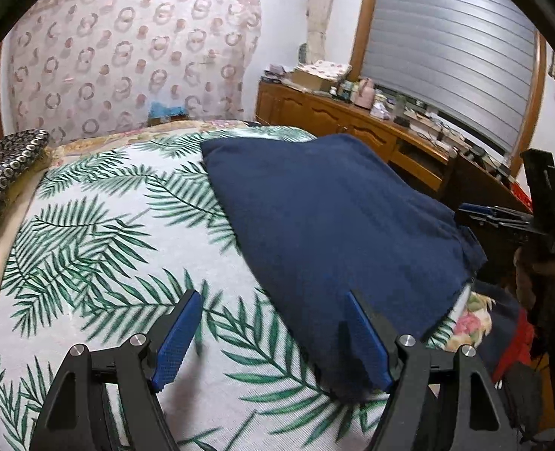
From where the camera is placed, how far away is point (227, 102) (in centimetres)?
182.1

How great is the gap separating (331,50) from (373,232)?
2087 mm

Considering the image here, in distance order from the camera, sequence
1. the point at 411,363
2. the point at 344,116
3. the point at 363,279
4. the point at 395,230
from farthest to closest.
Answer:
1. the point at 344,116
2. the point at 395,230
3. the point at 363,279
4. the point at 411,363

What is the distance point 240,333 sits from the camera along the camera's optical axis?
0.440 feet

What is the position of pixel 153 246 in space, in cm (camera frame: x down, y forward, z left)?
(1.6, 17.2, 10.2)

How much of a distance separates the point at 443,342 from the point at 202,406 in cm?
18.8

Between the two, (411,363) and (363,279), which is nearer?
(411,363)

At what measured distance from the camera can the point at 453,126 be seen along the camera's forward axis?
1081 mm

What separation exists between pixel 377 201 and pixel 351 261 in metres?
0.102

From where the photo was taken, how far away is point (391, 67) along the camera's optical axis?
128.2cm

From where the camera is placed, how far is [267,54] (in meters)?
1.718

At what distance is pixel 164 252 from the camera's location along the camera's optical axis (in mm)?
170

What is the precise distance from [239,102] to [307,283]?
210.6 cm

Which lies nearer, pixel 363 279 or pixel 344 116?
pixel 363 279

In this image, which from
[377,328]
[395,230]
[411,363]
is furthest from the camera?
[395,230]

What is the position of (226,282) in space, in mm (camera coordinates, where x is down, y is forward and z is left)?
(41, 162, 37)

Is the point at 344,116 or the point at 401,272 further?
the point at 344,116

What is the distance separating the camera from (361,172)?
0.282 meters

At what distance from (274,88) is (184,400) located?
6.852 feet

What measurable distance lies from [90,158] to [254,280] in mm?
326

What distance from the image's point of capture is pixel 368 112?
1.289 meters

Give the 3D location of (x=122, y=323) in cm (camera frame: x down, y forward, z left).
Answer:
(6.3, 11.7, 10.1)

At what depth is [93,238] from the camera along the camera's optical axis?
0.160 metres
